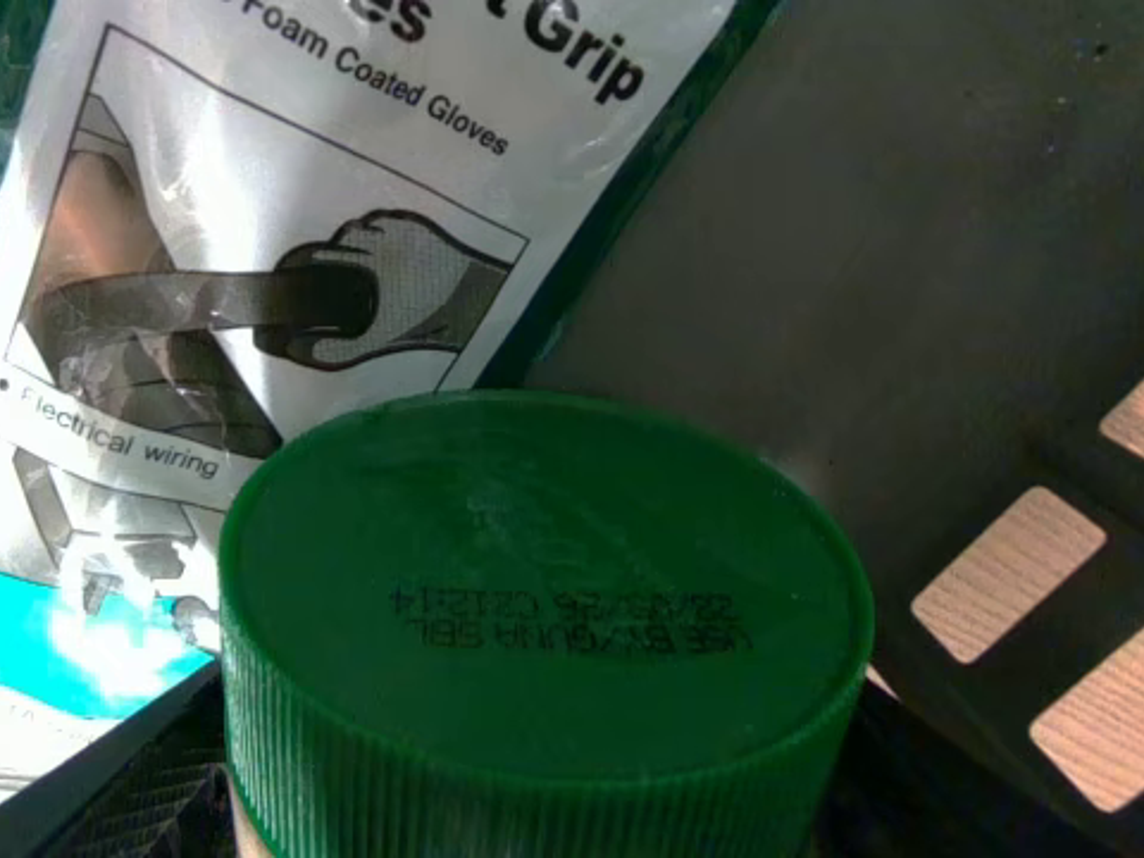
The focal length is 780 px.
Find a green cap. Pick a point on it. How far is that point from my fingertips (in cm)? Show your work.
Where the fingertips would meet: pixel (503, 704), depth: about 9.5 cm
Green cap: pixel (544, 616), depth: about 6.9 cm
Ahead = object depth - fingertip depth = 6.9 - 9.5 = -2.6 cm
Right of the fingertips: about 0.4 cm
Down from the fingertips: about -1.7 cm
Distance = sqrt(ahead^2 + right^2 + down^2) = sqrt((-2.6)^2 + 0.4^2 + (-1.7)^2) = 3.1 cm
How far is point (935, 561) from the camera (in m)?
0.117
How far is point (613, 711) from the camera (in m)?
0.061
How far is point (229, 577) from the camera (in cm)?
7.0
